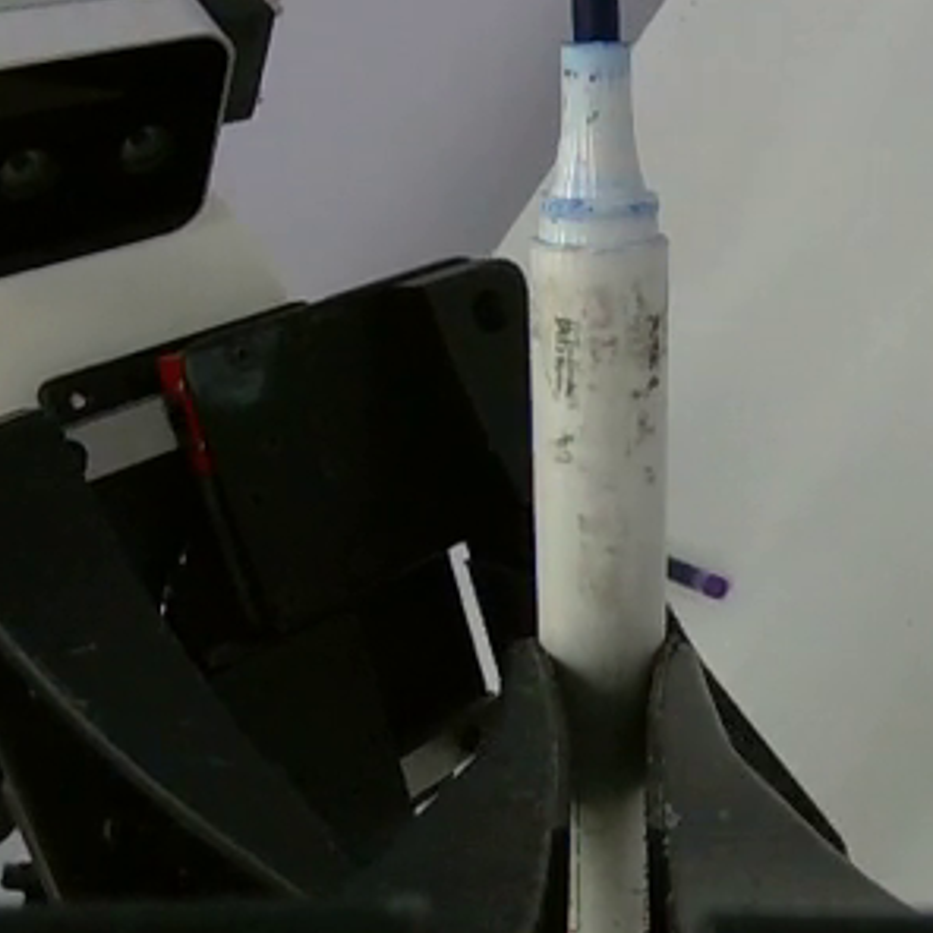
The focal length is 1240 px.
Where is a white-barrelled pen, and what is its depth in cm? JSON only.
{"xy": [600, 250], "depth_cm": 12.1}
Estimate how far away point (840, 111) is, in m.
0.598
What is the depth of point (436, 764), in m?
0.235
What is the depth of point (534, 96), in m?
0.786
